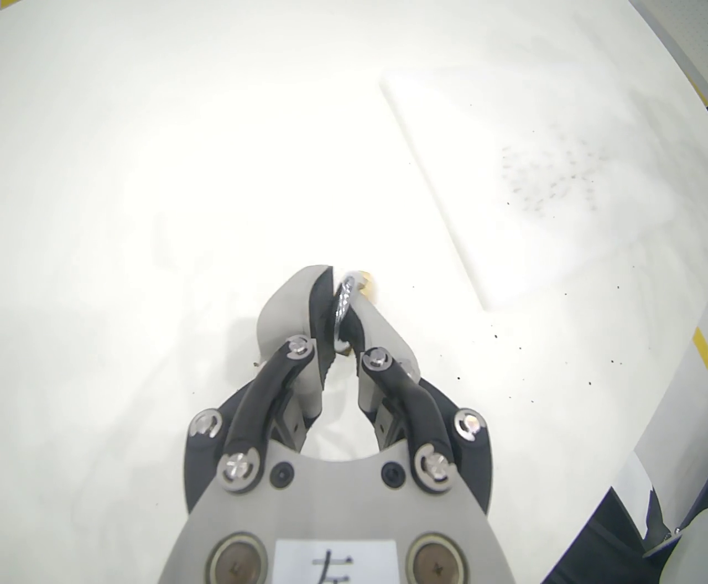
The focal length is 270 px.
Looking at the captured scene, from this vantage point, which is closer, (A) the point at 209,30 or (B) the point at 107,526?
(B) the point at 107,526

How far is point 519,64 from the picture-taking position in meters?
0.24

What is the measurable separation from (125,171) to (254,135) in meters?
0.08

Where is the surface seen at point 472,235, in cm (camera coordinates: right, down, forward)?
(9.7, -4.3, 19.8)

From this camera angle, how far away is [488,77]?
22.5 centimetres

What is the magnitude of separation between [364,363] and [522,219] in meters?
0.20

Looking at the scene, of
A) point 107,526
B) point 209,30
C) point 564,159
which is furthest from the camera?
point 564,159

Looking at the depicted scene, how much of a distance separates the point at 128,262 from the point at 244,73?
0.15m

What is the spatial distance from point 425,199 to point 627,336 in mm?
225

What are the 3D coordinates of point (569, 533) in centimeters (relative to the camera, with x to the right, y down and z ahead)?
(17.8, 19.0, 18.5)

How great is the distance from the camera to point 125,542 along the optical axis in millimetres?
128

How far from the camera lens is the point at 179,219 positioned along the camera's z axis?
0.516ft

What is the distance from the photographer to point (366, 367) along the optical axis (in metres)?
0.08

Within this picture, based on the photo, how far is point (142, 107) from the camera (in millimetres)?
161

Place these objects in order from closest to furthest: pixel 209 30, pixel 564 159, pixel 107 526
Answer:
1. pixel 107 526
2. pixel 209 30
3. pixel 564 159

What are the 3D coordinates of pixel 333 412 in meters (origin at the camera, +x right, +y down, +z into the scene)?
(-0.006, 0.073, 0.161)

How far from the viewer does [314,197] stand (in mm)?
177

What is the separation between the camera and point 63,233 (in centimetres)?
14.2

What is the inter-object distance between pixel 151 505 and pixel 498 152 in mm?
337

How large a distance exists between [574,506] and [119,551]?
312 millimetres

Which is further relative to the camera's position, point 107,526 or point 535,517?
point 535,517

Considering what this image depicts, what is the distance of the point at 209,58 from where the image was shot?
0.575 ft

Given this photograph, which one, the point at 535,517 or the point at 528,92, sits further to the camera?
the point at 528,92
